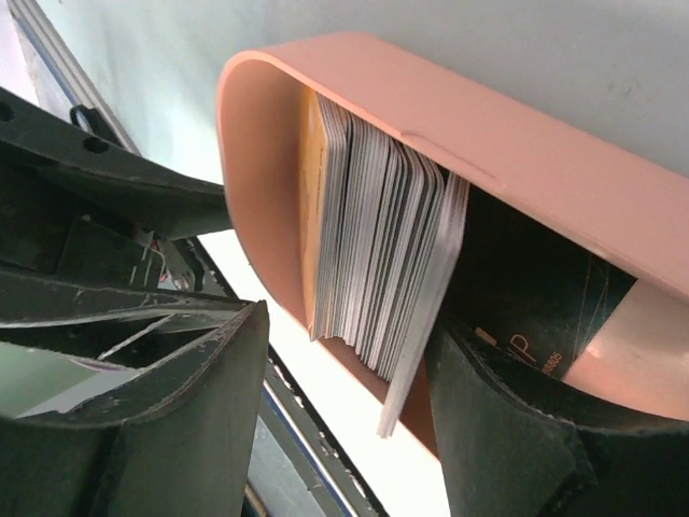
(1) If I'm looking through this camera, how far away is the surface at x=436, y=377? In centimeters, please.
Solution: roughly 12.7 cm
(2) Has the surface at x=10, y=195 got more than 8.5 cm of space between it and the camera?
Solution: yes
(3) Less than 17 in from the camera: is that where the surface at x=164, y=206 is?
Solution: yes
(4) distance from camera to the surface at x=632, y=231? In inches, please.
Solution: roughly 3.0 in
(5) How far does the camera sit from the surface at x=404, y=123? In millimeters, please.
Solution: roughly 97 mm
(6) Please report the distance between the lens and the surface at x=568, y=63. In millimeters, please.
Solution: roughly 106 mm
